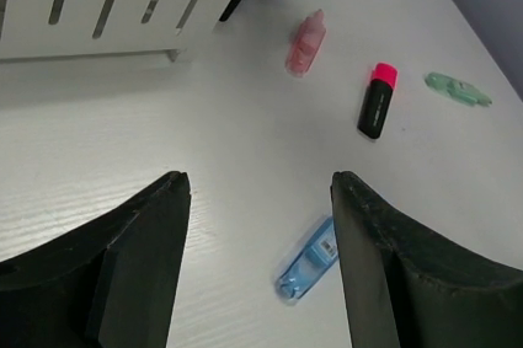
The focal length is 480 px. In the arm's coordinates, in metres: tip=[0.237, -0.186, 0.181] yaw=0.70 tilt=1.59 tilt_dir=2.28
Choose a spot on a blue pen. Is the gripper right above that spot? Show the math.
Blue pen: at (309, 262)
Where the gripper would land: (113, 332)
Offset right in the image ≈ 0.126 m
Offset up in the image ≈ 0.065 m
Image right, in the arm's axes = (cos(yaw), sin(yaw)) = (cos(0.70), sin(0.70)) = (0.765, 0.644)
Image up, in the arm's axes = (-sin(yaw), cos(yaw)) = (-0.644, 0.765)
Move = offset right * image right + offset up * image up = 0.126 * (0.765, 0.644) + 0.065 * (-0.644, 0.765) = (0.055, 0.131) m
Target = tip + move = (0.237, -0.186) + (0.055, 0.131) = (0.292, -0.055) m
Distance to move = sqrt(0.055^2 + 0.131^2) = 0.142 m
Lined up (within 0.02 m)? 0.142 >= 0.02, so no
